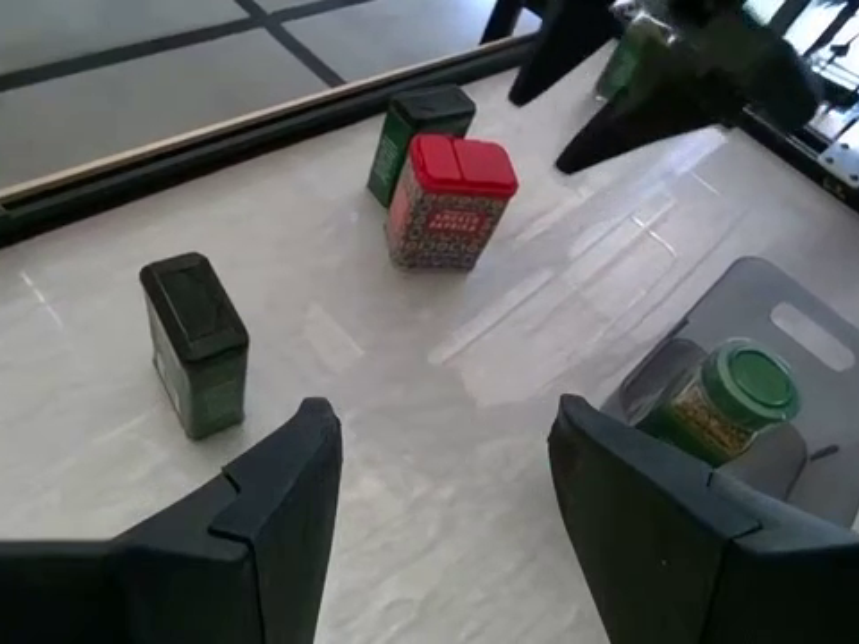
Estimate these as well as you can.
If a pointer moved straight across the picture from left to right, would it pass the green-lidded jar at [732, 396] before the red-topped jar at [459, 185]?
No.
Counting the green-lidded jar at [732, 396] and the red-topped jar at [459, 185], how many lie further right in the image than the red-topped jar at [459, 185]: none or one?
One.
